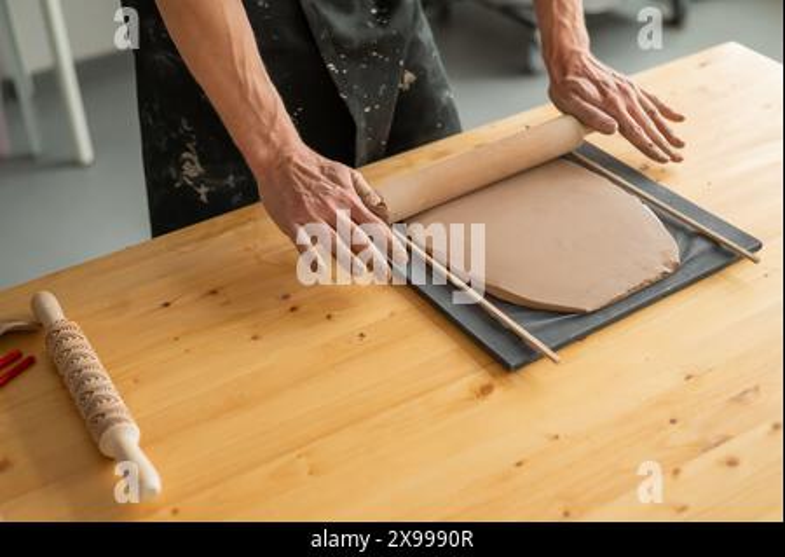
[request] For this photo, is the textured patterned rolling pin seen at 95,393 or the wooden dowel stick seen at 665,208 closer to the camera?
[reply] The textured patterned rolling pin is closest.
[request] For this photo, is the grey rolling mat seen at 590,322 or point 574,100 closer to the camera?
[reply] The grey rolling mat seen at 590,322 is closest.
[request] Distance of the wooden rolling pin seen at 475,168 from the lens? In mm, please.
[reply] Somewhere near 1923 mm.
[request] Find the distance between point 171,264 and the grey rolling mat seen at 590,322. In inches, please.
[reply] Roughly 21.7 in in a straight line.
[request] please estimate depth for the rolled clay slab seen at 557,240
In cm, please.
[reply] Depth: 182.1 cm.
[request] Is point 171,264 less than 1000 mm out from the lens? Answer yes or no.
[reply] no
